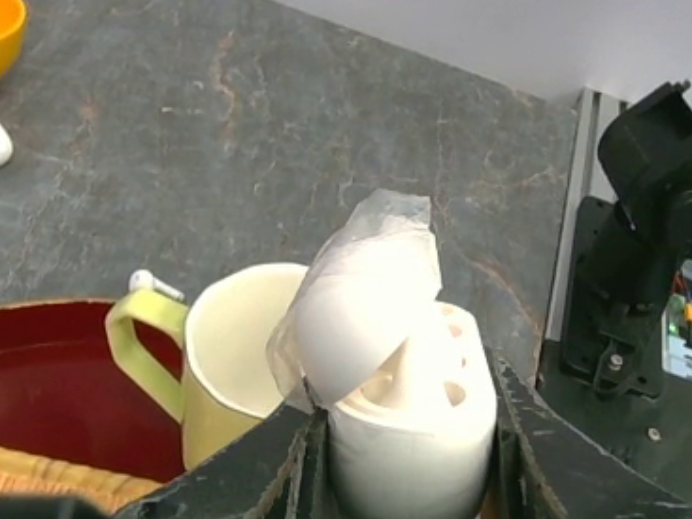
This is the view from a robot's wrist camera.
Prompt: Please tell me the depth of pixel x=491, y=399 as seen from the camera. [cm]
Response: Roughly 10.0 centimetres.

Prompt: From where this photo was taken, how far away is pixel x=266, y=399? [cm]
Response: I'd estimate 28.4 centimetres.

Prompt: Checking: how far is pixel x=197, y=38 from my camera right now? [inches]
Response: I'd estimate 26.8 inches.

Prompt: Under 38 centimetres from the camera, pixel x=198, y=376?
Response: Yes.

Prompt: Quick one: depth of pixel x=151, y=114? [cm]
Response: Estimated at 58.6 centimetres.

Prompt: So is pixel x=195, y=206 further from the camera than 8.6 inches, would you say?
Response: Yes.

